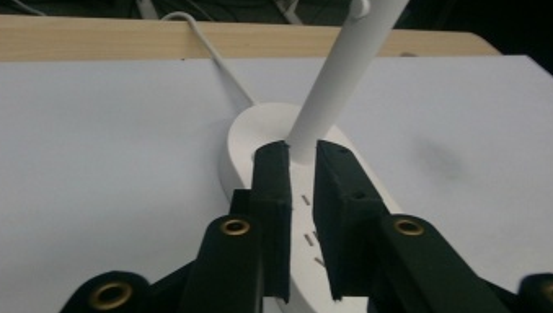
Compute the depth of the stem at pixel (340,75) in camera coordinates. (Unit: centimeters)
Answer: 18.9 centimetres.
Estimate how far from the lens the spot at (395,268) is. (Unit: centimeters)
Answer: 6.3 centimetres.
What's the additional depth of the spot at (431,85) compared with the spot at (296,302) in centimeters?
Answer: 24.5 centimetres.
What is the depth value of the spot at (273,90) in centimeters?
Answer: 33.4 centimetres.
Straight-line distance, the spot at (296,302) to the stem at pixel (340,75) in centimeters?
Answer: 12.3 centimetres.
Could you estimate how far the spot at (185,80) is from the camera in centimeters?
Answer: 30.4 centimetres.
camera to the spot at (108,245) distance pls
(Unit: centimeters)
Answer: 20.0 centimetres.
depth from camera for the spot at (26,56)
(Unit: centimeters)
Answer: 29.3 centimetres.
